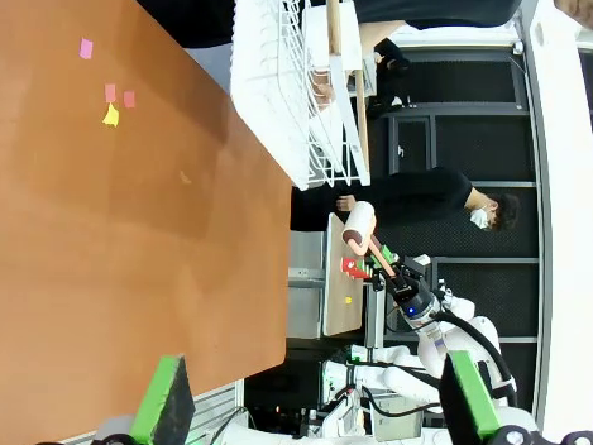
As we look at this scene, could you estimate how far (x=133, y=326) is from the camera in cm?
60.1

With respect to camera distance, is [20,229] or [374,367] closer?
[20,229]

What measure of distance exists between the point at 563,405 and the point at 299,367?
268.4 cm

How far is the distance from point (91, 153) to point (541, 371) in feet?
13.139

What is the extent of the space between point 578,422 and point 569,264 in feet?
4.461

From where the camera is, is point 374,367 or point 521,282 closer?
point 374,367

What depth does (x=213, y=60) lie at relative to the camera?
234.2 centimetres

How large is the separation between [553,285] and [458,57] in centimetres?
236.1

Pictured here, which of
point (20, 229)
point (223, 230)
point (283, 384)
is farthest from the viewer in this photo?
point (283, 384)

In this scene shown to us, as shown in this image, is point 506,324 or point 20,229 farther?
point 506,324

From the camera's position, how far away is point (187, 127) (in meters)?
0.758

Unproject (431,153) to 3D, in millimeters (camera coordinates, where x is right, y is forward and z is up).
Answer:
(1251, 4103, 646)

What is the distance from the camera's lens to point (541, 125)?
3.589m

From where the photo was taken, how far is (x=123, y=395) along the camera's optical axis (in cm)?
56.3

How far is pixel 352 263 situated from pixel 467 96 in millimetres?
2595

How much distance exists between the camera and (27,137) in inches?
16.38

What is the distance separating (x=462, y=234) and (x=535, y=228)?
2.232ft

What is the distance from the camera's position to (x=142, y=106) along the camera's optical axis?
24.49 inches

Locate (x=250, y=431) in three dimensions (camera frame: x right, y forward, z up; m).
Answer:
(-0.115, 1.048, -0.515)

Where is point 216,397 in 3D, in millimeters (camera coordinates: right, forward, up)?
(-192, 1026, -415)

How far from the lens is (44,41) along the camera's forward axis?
16.79 inches

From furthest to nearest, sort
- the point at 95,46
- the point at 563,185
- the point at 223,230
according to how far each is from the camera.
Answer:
the point at 563,185 → the point at 223,230 → the point at 95,46

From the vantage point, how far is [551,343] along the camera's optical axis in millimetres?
3269
